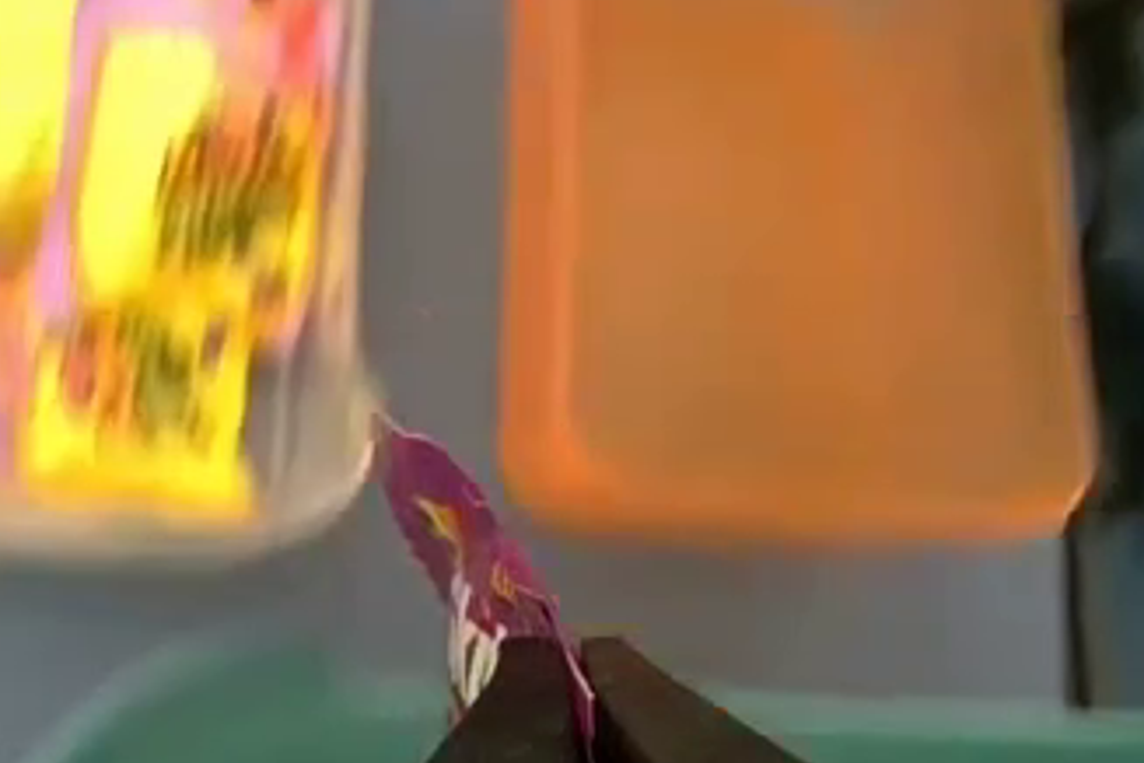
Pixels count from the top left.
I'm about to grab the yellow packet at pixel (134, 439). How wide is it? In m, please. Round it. Around 0.05 m across.
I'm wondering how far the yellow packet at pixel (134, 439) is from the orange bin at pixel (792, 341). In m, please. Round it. It's about 0.19 m.
